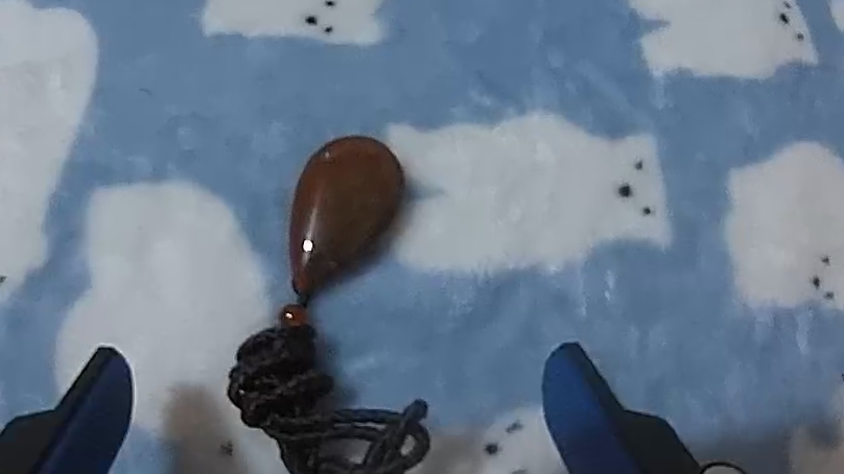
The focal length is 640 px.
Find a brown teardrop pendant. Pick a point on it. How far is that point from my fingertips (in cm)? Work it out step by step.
Where the fingertips would meet: at (339, 353), depth ≈ 12.9 cm
Brown teardrop pendant: at (344, 212), depth ≈ 14.6 cm
Forward = object depth - fingertip depth = 14.6 - 12.9 = 1.7 cm
Right of the fingertips ≈ 0.1 cm
Down from the fingertips ≈ -2.8 cm
Total distance = √(forward² + right² + down²) = √(1.7² + 0.1² + (-2.8)²) = 3.3 cm
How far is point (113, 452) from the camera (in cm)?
10.0
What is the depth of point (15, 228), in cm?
15.1
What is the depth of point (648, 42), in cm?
17.8
